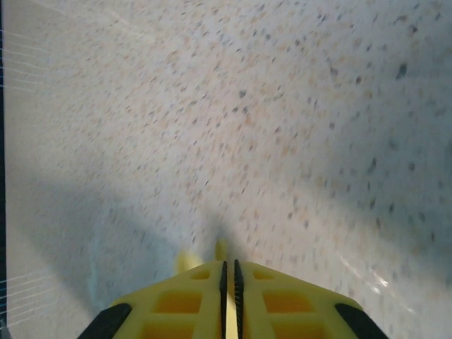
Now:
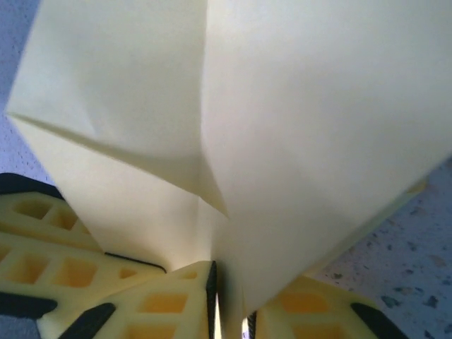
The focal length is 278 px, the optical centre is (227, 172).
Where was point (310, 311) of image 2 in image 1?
on the gripper
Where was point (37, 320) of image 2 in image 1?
out of view
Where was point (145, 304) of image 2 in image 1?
on the gripper
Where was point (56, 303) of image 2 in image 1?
out of view
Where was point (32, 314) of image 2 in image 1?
out of view
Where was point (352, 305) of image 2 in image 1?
on the gripper
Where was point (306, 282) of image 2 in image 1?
on the gripper
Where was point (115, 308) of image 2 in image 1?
on the gripper
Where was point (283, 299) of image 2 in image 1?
on the gripper
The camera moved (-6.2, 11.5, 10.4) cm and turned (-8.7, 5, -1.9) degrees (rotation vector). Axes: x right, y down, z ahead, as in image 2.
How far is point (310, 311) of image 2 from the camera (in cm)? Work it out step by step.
Same point in image 1: it moves with the camera, so can't triangulate
Depth by eye ≈ 6.3 cm
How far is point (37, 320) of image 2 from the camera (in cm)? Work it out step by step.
Same point in image 1: out of view, so can't triangulate
Depth by eye ≈ 6.6 cm
